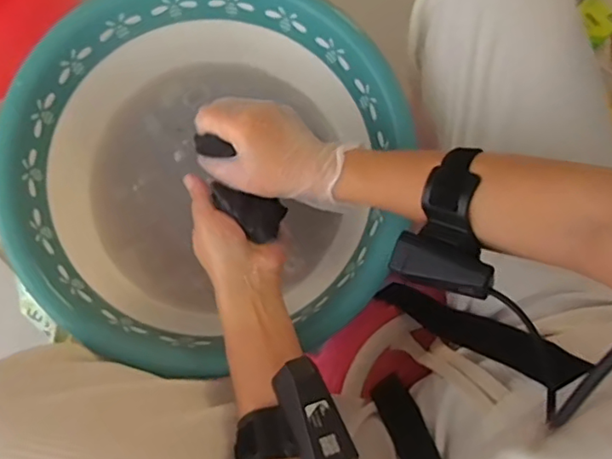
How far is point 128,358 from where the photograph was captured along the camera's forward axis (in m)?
0.480

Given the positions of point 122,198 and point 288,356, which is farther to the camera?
point 122,198

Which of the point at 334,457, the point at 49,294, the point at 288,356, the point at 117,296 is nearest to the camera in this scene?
the point at 334,457

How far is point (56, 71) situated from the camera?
527 millimetres

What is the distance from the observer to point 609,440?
0.272 metres

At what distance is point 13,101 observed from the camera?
501mm

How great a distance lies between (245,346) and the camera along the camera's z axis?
1.459ft

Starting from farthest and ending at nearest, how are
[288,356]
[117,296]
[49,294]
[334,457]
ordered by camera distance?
[117,296]
[49,294]
[288,356]
[334,457]

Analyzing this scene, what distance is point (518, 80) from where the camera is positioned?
18.91 inches

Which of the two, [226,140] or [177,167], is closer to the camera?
[226,140]

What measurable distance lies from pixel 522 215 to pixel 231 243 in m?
0.223

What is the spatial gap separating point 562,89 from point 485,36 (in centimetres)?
8.3

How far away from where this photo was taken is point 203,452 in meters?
0.409

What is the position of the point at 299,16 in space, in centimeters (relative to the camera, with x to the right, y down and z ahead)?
(-0.7, -20.8, 54.5)

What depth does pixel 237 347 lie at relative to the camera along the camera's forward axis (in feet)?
1.463

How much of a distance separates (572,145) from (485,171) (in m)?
0.116

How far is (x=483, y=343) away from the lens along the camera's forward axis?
0.479 metres

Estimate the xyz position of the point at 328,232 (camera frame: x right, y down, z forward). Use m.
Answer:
(0.023, 0.002, 0.615)

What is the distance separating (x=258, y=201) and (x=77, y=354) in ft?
0.630

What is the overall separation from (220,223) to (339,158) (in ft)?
0.372

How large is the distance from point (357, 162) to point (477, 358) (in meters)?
0.186

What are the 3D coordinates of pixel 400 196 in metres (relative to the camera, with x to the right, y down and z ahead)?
(0.070, -0.026, 0.430)

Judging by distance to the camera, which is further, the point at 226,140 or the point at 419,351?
the point at 419,351
